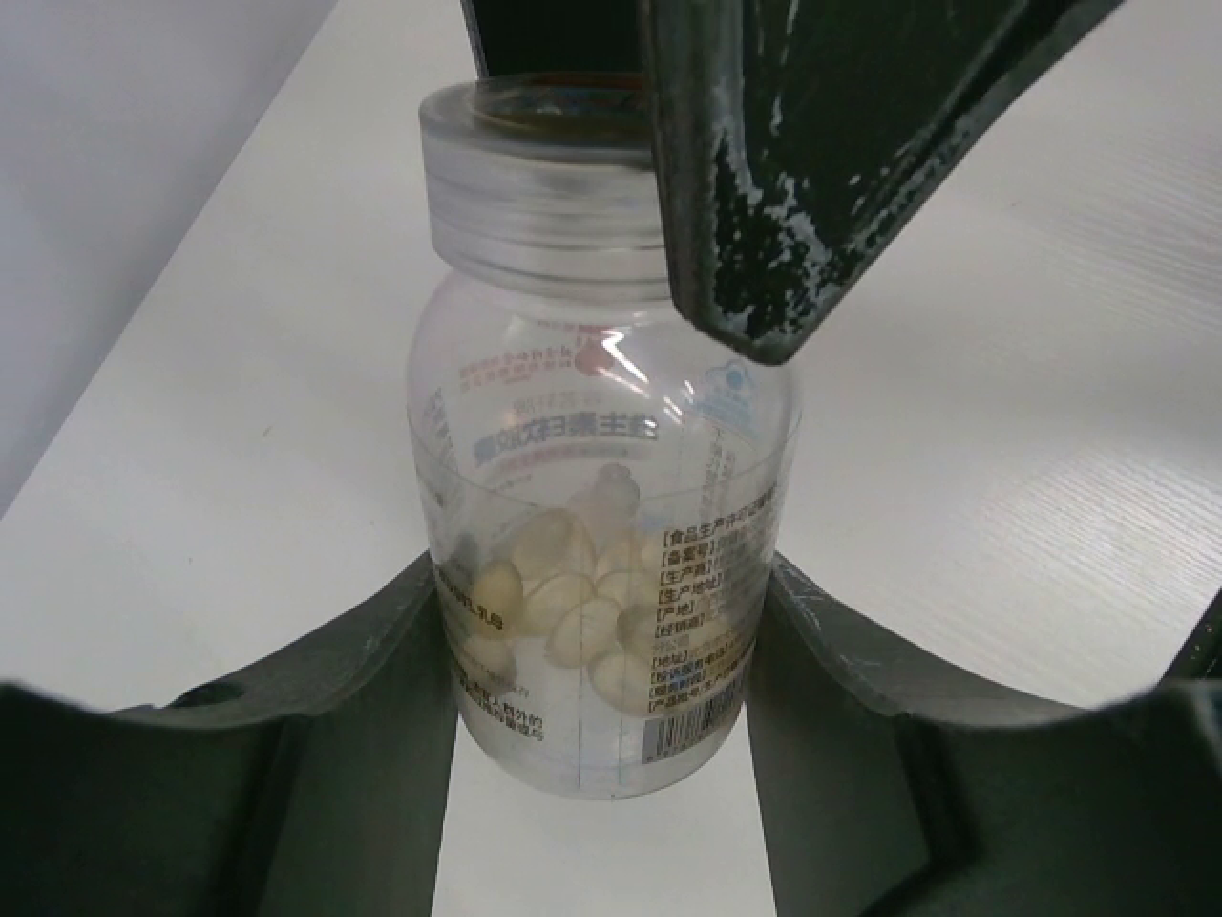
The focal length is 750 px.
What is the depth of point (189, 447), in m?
0.548
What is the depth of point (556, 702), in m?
0.102
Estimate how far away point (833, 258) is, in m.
0.066
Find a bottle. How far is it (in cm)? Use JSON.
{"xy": [600, 449], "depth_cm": 8.0}
